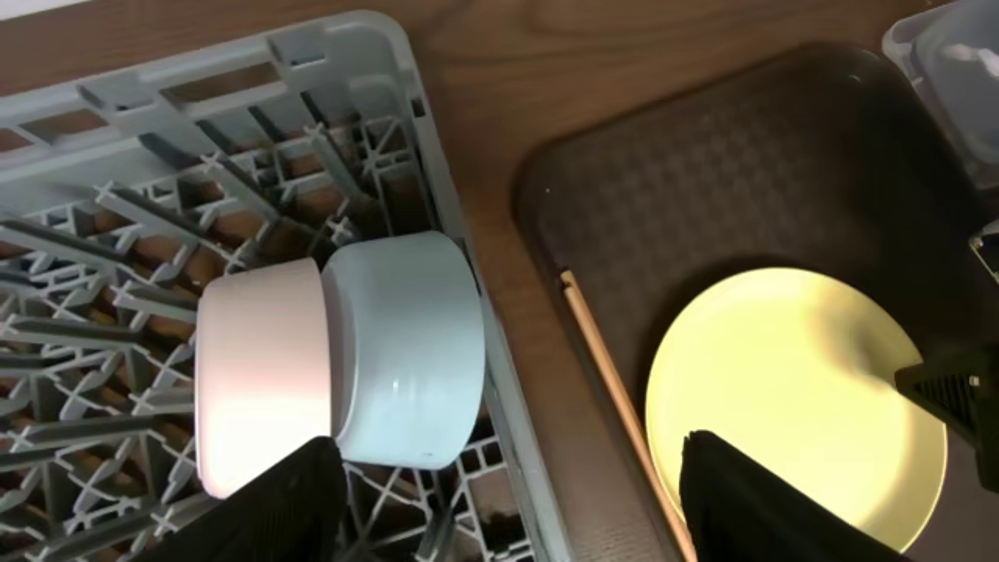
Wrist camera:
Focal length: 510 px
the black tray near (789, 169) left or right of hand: right
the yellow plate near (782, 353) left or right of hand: right
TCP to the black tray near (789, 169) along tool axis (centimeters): 28.6
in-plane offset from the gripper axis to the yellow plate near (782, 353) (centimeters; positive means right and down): 18.4, 11.6
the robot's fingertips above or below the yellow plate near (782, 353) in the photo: below
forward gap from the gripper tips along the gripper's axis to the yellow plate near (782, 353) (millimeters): 206
